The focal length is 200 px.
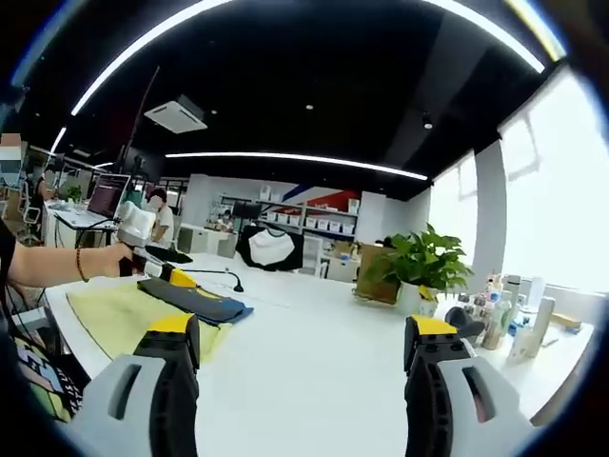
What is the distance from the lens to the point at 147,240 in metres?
0.29

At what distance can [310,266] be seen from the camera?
250.6 cm

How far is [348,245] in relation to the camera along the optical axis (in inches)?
127.99

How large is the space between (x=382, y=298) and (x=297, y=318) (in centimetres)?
49.5

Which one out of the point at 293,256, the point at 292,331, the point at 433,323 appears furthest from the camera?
the point at 293,256

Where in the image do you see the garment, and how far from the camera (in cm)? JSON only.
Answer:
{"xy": [196, 302], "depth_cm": 46.9}

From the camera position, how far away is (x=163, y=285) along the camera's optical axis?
491 millimetres

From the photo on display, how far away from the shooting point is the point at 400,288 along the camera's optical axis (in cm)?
73.9

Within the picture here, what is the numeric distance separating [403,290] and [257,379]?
2.091ft

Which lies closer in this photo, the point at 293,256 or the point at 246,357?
the point at 246,357

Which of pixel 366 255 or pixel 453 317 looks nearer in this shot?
pixel 453 317

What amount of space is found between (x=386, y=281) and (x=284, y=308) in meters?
0.43

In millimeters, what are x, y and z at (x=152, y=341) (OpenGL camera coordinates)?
(-73, -55, -65)

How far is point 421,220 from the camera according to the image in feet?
13.64

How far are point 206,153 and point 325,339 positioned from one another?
16.713ft

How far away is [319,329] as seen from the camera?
48.2 cm

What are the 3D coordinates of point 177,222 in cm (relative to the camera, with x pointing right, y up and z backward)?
(-183.8, 7.7, -253.7)

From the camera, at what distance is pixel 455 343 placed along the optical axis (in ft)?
0.19

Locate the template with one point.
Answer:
(114, 315)
